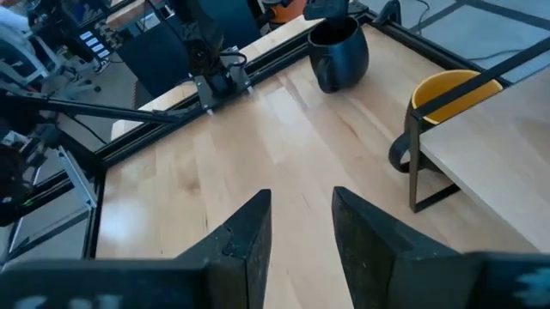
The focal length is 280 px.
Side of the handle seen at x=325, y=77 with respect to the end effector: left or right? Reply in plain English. In the photo, the handle seen at x=325, y=77 is found to the right of the gripper.
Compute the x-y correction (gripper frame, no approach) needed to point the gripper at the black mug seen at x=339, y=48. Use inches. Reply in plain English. The sideways and vertical offset from the gripper's axis to the black mug seen at x=339, y=48 is 3.7 in right and 2.2 in up.
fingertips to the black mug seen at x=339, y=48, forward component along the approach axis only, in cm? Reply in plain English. Depth-wise, along the approach, the black mug seen at x=339, y=48 lies in front of the fingers by 40.1 cm.
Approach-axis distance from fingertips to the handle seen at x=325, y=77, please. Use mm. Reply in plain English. The axial distance from the jaws to the handle seen at x=325, y=77 is 420 mm.
